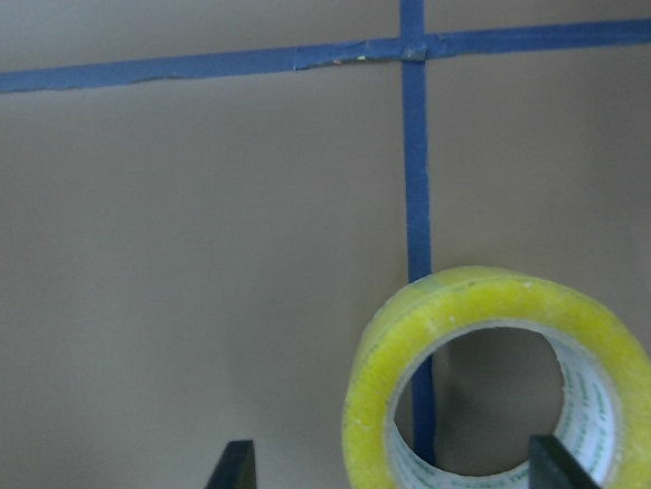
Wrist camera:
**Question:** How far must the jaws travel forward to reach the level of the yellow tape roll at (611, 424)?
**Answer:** 20mm

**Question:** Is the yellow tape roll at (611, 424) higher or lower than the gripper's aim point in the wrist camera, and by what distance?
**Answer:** up by 3mm

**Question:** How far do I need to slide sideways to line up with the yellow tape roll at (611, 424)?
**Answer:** right by 78mm

